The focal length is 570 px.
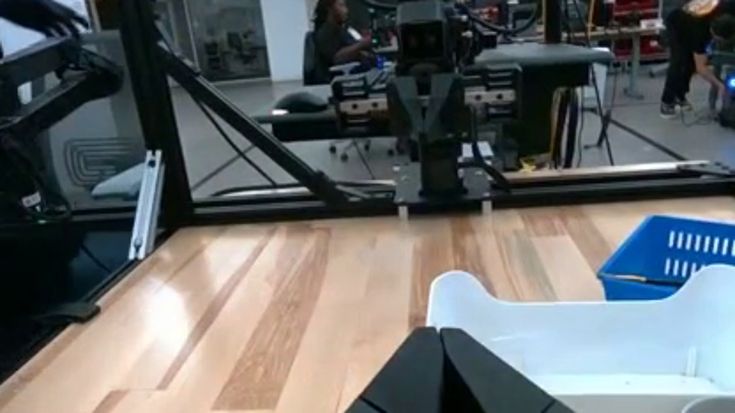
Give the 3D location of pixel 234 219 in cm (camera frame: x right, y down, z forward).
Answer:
(-18.1, 2.0, 79.1)

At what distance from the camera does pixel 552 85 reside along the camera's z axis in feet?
4.05

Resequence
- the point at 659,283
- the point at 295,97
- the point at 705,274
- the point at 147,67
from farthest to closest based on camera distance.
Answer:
the point at 295,97
the point at 147,67
the point at 659,283
the point at 705,274

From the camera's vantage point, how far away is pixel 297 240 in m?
0.70

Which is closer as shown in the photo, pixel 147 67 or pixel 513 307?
pixel 513 307

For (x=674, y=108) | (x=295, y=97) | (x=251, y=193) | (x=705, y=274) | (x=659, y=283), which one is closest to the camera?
(x=705, y=274)

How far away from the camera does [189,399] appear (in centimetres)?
40.5

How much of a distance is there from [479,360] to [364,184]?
0.74m

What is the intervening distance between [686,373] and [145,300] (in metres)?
0.48

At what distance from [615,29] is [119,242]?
165.77 inches

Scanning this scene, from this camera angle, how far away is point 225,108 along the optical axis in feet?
2.44

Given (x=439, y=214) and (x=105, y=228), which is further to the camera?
(x=105, y=228)

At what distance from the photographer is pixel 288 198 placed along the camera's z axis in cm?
81.1

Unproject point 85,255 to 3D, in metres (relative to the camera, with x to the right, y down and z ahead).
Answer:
(-0.386, 0.068, 0.793)

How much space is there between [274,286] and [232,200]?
27.9 cm

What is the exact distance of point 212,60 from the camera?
3.96 m

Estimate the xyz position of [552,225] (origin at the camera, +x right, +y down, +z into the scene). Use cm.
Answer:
(22.0, 2.3, 67.5)

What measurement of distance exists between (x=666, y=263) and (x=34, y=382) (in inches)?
21.35

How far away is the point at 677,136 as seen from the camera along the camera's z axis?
3.98 meters

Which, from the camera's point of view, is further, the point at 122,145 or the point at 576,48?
the point at 576,48

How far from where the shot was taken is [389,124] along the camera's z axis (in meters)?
0.61

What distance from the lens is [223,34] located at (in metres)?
3.94

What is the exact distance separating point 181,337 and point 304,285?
13.2 cm
